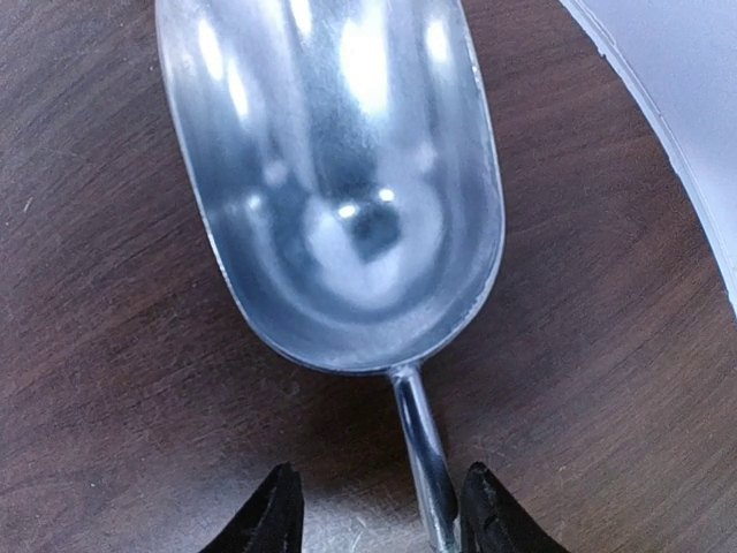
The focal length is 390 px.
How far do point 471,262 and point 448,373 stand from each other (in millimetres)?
37

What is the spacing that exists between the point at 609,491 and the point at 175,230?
17.2 cm

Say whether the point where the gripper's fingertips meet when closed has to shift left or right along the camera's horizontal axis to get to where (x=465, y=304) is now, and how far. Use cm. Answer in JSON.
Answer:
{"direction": "right", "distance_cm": 1.9}

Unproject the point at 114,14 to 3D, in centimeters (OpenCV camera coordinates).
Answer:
(-11.2, -11.2, 11.7)

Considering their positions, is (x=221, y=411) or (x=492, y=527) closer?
(x=492, y=527)

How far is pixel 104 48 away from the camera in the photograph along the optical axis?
0.115m

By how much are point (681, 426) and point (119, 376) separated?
203 millimetres

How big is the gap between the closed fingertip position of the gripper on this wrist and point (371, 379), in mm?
30

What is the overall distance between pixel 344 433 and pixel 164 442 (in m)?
0.060

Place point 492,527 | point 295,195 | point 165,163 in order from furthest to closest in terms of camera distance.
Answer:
point 165,163 > point 295,195 > point 492,527

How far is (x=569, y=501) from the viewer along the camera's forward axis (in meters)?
0.107

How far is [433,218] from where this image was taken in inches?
3.60

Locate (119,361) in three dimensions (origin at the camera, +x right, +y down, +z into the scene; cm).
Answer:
(-8.3, 2.8, 10.7)

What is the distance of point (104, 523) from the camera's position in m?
0.101

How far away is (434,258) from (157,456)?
0.351ft

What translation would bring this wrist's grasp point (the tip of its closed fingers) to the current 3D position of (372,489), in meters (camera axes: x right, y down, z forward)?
(-0.002, 0.010, 0.014)

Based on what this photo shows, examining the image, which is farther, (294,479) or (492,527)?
(294,479)

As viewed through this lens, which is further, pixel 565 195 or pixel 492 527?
pixel 565 195

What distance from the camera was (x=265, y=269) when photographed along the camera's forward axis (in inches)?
3.49

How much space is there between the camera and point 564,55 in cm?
11.9

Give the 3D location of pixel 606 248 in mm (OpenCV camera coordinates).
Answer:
(77, -9, 113)

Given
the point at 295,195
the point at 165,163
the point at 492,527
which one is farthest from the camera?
the point at 165,163

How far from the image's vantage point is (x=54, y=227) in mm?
109

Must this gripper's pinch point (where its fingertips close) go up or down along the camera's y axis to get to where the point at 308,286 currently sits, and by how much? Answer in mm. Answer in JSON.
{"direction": "up", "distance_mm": 52}

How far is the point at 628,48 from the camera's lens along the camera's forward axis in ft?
0.535

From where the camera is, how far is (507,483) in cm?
10.7

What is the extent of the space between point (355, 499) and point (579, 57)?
6.85 inches
